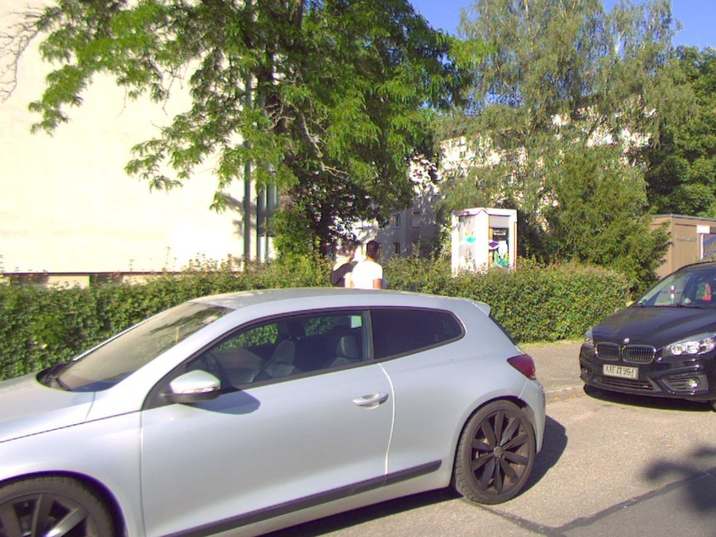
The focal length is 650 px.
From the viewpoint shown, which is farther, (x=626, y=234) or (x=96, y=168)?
(x=626, y=234)

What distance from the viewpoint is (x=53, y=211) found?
16.9 meters

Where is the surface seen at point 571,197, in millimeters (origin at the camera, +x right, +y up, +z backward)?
(7146, 2270, -20805)

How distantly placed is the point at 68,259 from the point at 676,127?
29851 mm

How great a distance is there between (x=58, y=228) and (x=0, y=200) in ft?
4.27

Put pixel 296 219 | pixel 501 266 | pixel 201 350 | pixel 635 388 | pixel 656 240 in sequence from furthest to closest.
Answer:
pixel 656 240
pixel 296 219
pixel 501 266
pixel 635 388
pixel 201 350

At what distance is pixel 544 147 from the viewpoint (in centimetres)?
3048

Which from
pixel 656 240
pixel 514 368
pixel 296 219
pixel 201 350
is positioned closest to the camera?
pixel 201 350

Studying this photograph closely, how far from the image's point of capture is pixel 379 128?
13.1 meters

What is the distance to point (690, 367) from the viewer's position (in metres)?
6.21

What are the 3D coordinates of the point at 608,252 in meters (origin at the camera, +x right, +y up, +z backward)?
(8.60, 0.54, -21.22)

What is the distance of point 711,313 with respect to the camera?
6.56 m

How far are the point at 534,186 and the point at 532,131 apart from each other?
383cm

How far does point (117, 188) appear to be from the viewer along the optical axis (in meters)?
17.6

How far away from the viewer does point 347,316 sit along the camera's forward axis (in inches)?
154

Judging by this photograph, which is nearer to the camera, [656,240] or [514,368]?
[514,368]

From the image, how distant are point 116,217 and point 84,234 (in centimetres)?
85

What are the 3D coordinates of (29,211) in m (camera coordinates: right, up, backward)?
(-7.66, 1.29, -16.64)

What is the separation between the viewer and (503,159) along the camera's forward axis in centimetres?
2999

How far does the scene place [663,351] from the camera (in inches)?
251

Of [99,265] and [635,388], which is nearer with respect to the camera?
[635,388]

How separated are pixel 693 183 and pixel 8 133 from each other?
31238mm

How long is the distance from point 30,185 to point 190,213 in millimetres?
3737
